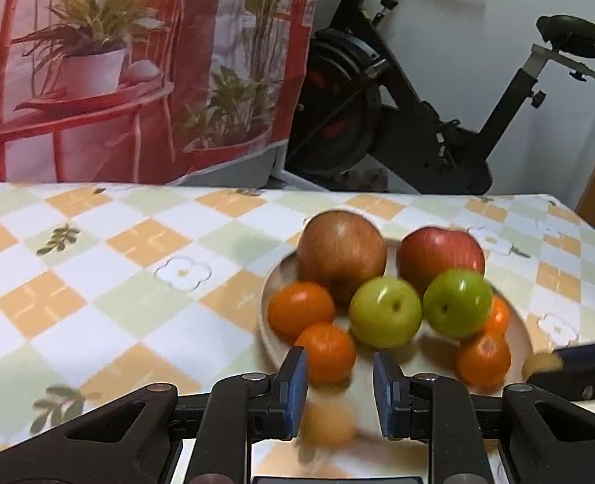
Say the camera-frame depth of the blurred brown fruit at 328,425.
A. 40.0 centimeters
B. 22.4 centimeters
B. 22.4 centimeters
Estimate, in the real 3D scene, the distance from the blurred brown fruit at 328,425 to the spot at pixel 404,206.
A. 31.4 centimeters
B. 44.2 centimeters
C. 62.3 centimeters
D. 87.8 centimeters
A. 31.4 centimeters
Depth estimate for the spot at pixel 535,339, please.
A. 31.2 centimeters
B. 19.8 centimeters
A. 31.2 centimeters
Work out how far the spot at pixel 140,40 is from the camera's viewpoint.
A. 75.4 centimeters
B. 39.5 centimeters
A. 75.4 centimeters
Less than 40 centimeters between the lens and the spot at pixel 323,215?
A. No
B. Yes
B. Yes
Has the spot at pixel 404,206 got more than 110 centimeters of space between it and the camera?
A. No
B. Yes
A. No
